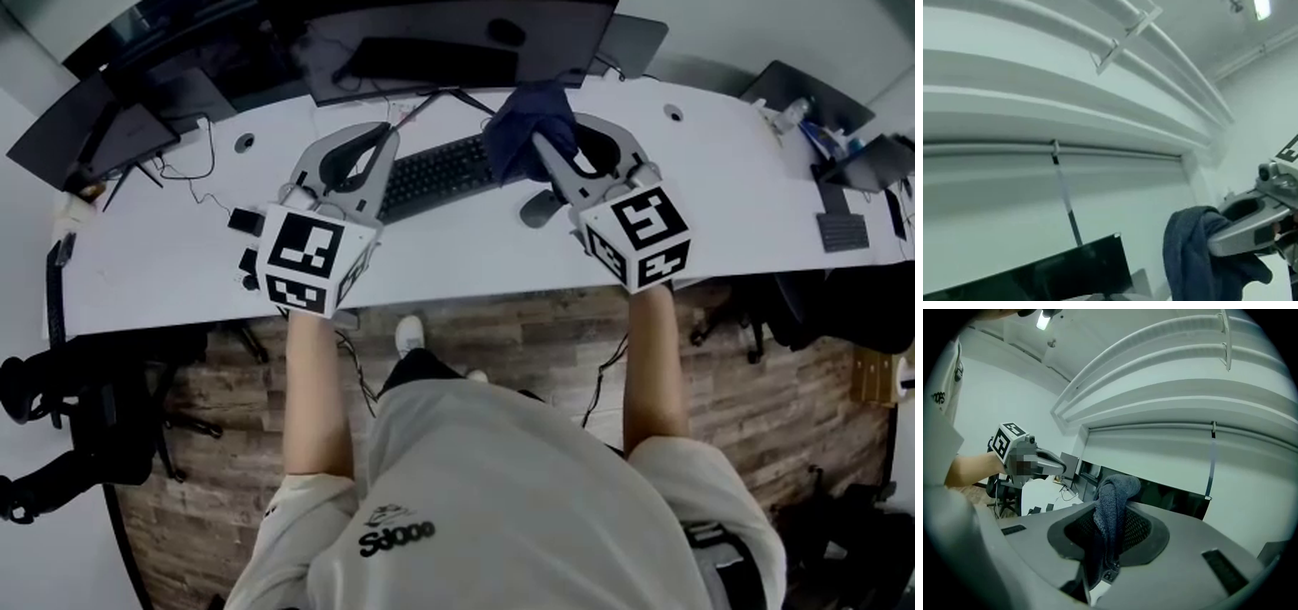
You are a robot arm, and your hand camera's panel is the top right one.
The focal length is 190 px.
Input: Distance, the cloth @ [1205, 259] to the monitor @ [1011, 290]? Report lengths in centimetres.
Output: Around 37.6cm.
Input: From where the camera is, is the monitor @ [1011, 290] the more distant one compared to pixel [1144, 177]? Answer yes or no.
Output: No.
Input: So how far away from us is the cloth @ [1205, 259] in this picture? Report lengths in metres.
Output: Around 0.169m.
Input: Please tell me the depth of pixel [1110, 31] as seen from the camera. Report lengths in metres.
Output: Around 1.825m.
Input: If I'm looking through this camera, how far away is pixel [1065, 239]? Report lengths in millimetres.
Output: Around 866mm.
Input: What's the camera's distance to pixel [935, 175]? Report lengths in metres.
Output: Around 0.619m.
